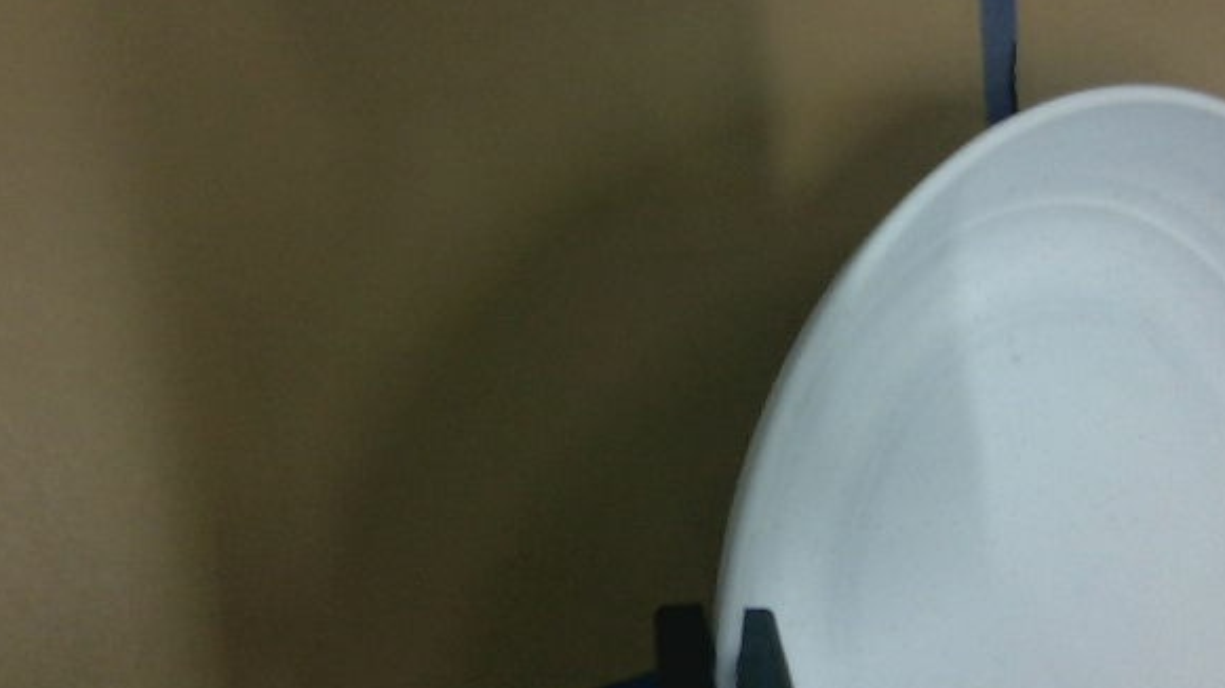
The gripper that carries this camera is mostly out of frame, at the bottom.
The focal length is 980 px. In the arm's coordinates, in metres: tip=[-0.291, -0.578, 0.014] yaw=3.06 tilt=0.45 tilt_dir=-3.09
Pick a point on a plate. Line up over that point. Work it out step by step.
Plate: pixel (1019, 520)
Where the gripper would land: (657, 627)
Gap right in the image ≈ 0.080 m
Gap up in the image ≈ 0.012 m
Image right, in the arm's axes = (cos(yaw), sin(yaw)) = (cos(3.06), sin(3.06)) = (-0.997, 0.082)
Image up, in the arm's axes = (-sin(yaw), cos(yaw)) = (-0.082, -0.997)
Move = gap right × image right + gap up × image up = 0.080 × (-0.997, 0.082) + 0.012 × (-0.082, -0.997) = (-0.081, -0.005) m
Goal = tip + move = (-0.291, -0.578) + (-0.081, -0.005) = (-0.372, -0.583) m
Distance to move = √((-0.081)² + (-0.005)²) = 0.081 m
Lined up already (within 0.02 m)? 0.081 ≥ 0.02, so no
